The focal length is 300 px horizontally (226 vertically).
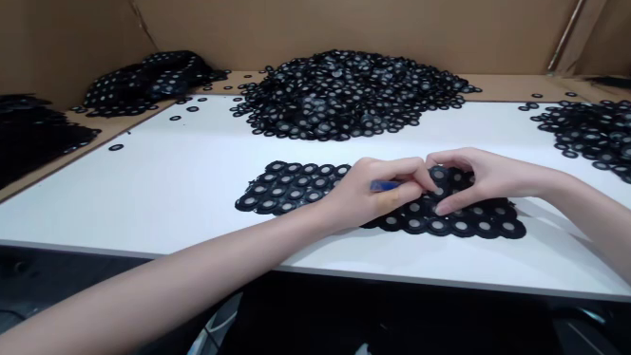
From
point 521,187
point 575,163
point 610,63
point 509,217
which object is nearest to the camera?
point 521,187

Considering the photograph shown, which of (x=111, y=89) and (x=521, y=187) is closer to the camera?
(x=521, y=187)

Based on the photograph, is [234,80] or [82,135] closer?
[82,135]

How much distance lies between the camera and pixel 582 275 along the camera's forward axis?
0.241 m

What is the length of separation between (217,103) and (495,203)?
0.535m

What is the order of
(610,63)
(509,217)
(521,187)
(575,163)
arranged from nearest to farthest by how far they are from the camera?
(521,187) → (509,217) → (575,163) → (610,63)

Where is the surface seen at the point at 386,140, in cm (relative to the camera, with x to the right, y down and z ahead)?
(10.6, -7.3, 43.1)

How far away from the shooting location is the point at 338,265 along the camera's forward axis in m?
0.285

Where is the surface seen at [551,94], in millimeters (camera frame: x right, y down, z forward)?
(449, -201, 477)

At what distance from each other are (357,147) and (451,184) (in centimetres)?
15.5

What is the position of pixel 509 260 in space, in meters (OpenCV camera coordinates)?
(0.168, 0.094, 0.262)

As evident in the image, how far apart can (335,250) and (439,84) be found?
0.441 metres

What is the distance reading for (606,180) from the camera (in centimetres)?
31.5

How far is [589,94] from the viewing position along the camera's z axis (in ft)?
1.515

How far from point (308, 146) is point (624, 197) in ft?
1.266

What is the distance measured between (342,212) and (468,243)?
0.124 m

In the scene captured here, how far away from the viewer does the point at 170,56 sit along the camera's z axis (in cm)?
67.1

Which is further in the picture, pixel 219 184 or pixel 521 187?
pixel 219 184

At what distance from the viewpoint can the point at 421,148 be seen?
1.329ft

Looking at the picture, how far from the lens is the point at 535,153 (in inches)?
14.53

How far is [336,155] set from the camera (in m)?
0.407

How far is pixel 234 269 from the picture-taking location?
27.1cm

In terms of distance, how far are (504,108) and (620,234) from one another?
34.6cm
